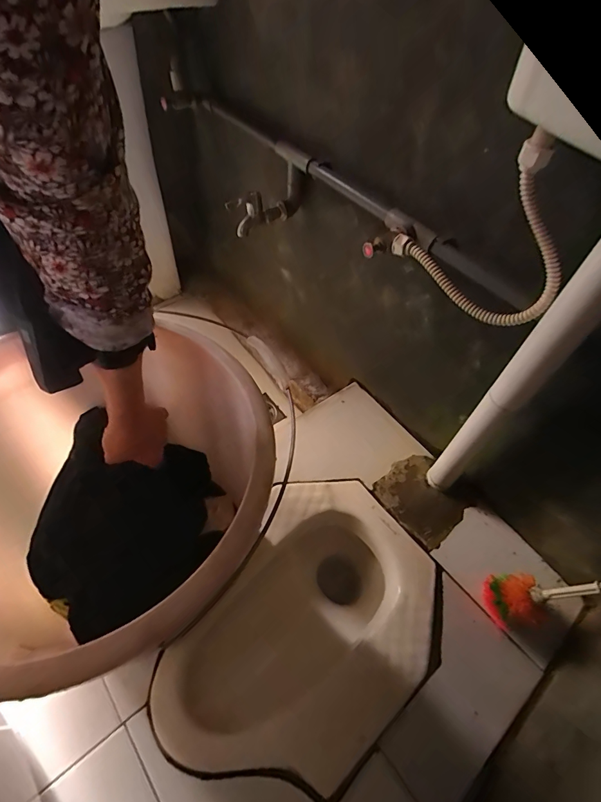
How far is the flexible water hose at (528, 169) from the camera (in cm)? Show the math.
Endpoints: (393, 255), (551, 136)
Actual span: about 22.8 cm
Span in pixels = sqrt((551 - 393)^2 + (255 - 136)^2) = 198 px
Focal length: about 390 px
Distance from the camera = focal length * actual span / span in pixels = 390 * 22.8 / 198 = 44.9 cm
